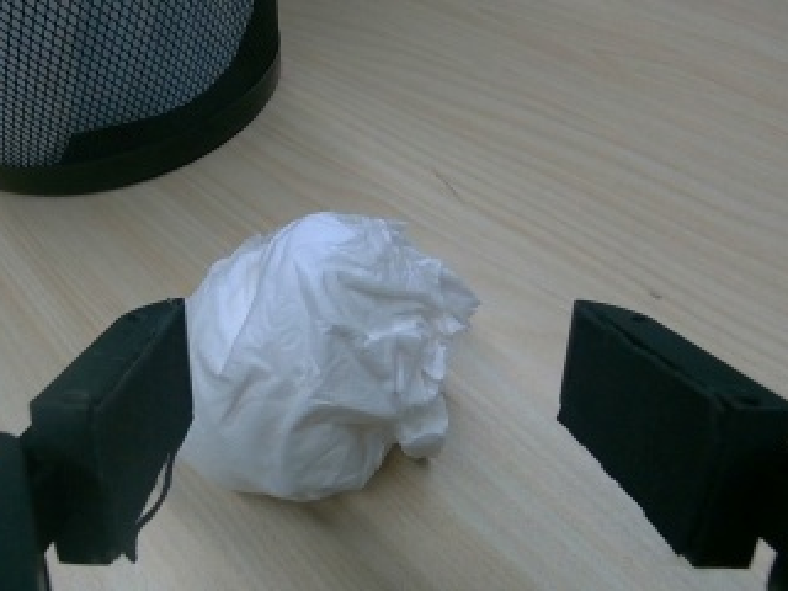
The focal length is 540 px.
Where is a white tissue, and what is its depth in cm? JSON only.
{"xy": [328, 313], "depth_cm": 12.5}
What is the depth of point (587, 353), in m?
0.089
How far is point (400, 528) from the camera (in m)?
0.151
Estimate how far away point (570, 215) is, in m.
0.217
